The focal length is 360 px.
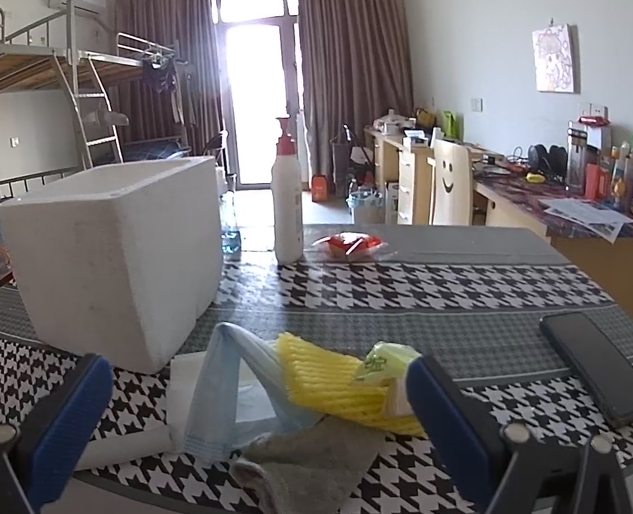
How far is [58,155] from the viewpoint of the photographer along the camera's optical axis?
260.1 centimetres

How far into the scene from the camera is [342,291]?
42.3cm

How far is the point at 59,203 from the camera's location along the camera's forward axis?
21.5cm

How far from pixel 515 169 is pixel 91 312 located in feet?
4.773

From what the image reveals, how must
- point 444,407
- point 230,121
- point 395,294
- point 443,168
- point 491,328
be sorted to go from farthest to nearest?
point 230,121 > point 443,168 > point 395,294 > point 491,328 > point 444,407

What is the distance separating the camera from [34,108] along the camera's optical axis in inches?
85.05

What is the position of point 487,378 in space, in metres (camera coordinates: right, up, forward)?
(0.155, -0.105, 0.275)

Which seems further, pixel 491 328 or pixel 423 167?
pixel 423 167

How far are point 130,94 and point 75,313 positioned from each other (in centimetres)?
423.7

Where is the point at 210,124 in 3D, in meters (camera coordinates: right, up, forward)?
(-1.140, 1.480, 3.635)

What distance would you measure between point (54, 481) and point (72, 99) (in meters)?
2.106

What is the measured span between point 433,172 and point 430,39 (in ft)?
6.575

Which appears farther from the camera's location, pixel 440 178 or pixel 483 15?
pixel 483 15

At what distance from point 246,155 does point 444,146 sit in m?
3.128

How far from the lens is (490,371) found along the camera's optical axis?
0.285 meters

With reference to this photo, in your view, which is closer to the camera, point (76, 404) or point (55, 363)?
point (76, 404)

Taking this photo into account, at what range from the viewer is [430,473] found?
19.6 cm

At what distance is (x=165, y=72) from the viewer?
2615mm

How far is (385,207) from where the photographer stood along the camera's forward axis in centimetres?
273.3

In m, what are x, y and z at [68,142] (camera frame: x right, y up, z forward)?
(-2.391, 1.146, 2.728)

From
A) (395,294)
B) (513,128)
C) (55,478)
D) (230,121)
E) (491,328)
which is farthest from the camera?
(230,121)

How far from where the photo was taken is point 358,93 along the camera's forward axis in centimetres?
355.8

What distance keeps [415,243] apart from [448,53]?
254.4 centimetres
